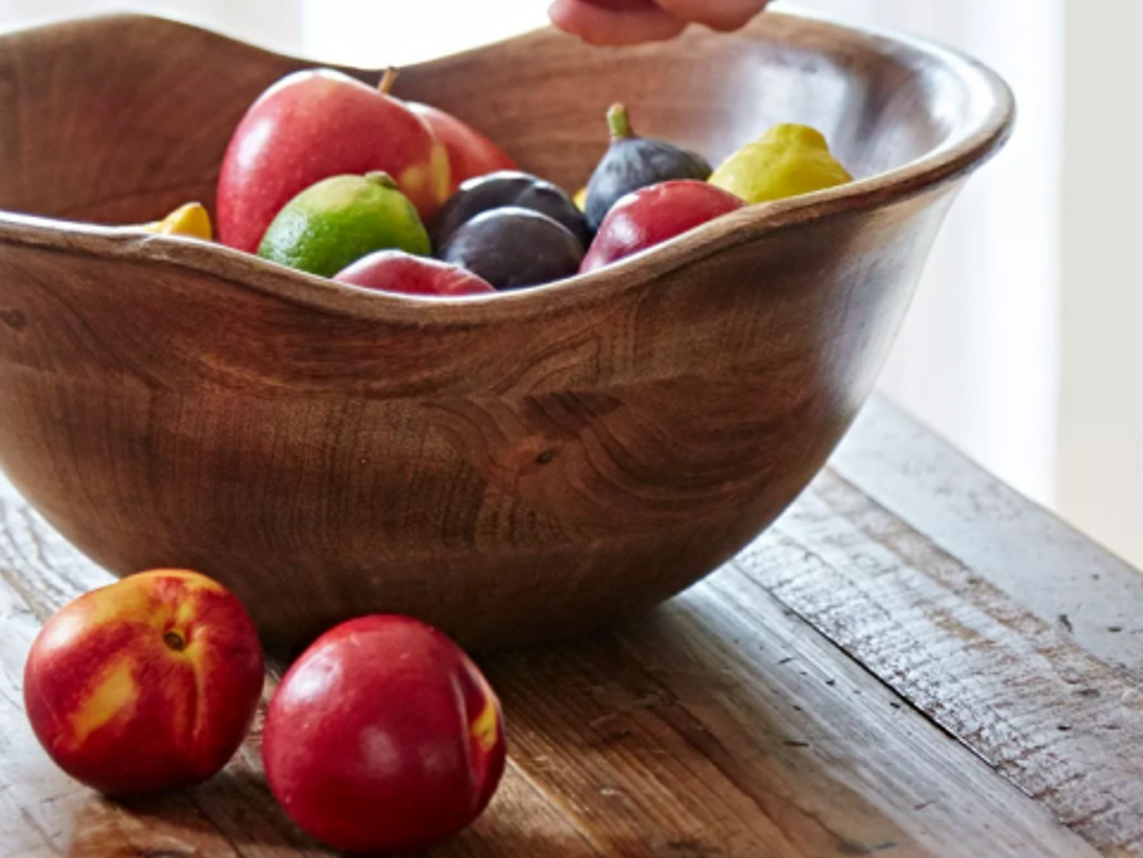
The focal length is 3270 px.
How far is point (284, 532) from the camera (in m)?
0.980
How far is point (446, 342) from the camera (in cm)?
93.1
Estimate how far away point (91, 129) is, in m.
1.232
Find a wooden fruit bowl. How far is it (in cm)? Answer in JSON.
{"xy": [408, 387], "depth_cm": 94.2}
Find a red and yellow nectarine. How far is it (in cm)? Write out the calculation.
Location: (146, 682)
Edges: (36, 735), (253, 630)
Size in pixels = √((253 − 36)² + (735 − 630)²) = 241 px
Physical size ≈ 6.9 cm
Depth = focal length × physical size ÷ size in pixels = 3270 × 6.9 ÷ 241 = 93.6 cm
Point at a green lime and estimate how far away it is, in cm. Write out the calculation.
Location: (344, 225)
Edges: (260, 241), (415, 213)
Size in pixels = √((415 − 260)² + (241 − 213)²) = 158 px
Physical size ≈ 5.1 cm
Depth = focal length × physical size ÷ size in pixels = 3270 × 5.1 ÷ 158 = 105.6 cm
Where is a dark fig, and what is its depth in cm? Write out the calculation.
Location: (508, 199)
Edges: (436, 213), (572, 203)
Size in pixels = √((572 − 436)² + (213 − 203)²) = 136 px
Physical size ≈ 4.6 cm
Depth = focal length × physical size ÷ size in pixels = 3270 × 4.6 ÷ 136 = 110.6 cm
